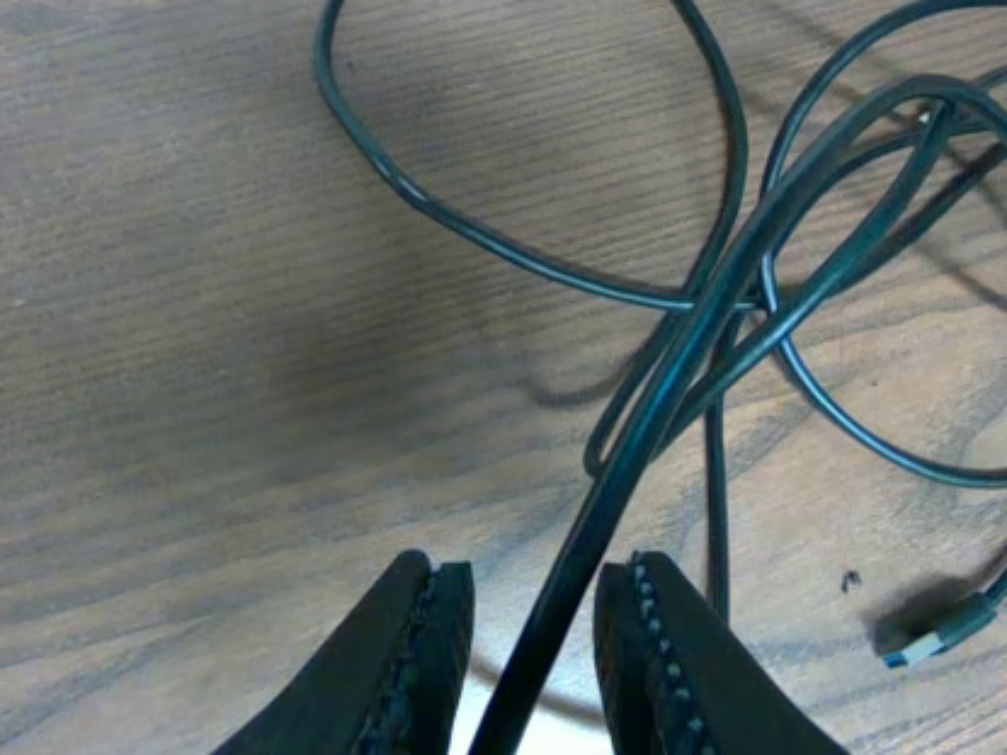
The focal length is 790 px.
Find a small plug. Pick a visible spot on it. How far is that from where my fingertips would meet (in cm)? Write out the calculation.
Where the fingertips would meet: at (529, 598), depth: about 9.5 cm
Small plug: at (971, 612), depth: about 22.6 cm
Forward = object depth - fingertip depth = 22.6 - 9.5 = 13.1 cm
Right of the fingertips: about 12.6 cm
Down from the fingertips: about 5.1 cm
Distance = sqrt(forward^2 + right^2 + down^2) = sqrt(13.1^2 + 12.6^2 + 5.1^2) = 18.9 cm
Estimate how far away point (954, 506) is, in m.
0.239
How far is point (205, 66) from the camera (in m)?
0.241
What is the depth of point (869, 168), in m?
0.266
